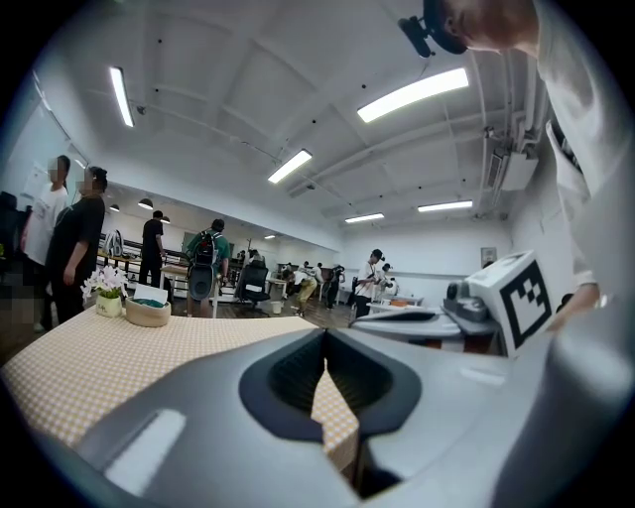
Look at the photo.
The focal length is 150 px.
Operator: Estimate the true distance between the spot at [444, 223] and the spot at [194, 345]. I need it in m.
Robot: 5.384m
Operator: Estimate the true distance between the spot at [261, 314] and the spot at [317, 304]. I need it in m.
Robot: 2.324m
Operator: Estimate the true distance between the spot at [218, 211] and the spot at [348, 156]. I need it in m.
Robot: 3.111m
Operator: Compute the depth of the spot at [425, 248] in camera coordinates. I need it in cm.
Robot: 393.3cm
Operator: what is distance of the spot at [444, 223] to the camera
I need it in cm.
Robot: 366.4cm
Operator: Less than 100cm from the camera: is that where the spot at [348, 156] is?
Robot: no
